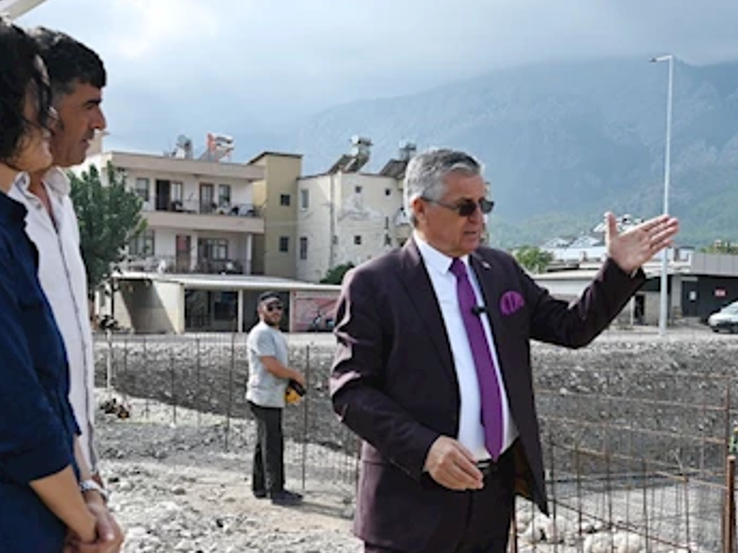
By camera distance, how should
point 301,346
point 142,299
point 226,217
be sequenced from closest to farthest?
point 301,346 < point 142,299 < point 226,217

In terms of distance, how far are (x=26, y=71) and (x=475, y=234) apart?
1141mm

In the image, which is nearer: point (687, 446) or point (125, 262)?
point (687, 446)

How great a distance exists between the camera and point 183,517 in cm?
695

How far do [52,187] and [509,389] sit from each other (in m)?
1.17

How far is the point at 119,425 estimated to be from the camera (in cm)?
1238

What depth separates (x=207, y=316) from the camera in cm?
3523

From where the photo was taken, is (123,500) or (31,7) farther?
(31,7)

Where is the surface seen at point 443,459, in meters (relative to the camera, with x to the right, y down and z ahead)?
(0.17, 0.41, 2.31)

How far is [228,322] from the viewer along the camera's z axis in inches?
1395

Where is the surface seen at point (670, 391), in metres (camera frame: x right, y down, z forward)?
(7.07, 2.69, 23.84)

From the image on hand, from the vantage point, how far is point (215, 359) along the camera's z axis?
19645 millimetres

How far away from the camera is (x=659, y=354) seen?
25.3 meters

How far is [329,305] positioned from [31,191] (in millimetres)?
33603

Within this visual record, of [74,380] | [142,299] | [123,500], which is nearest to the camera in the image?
[74,380]

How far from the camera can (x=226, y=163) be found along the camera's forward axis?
46280 millimetres

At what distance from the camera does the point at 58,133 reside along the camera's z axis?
8.08 feet

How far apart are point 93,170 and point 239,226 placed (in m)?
10.4

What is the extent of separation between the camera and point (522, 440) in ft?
8.42

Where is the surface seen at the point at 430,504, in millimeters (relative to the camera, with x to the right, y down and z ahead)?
(145, 538, 2425)

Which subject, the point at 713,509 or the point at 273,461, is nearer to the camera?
the point at 273,461

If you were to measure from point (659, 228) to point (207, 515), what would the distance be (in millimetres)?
5178

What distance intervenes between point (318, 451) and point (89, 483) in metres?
11.7
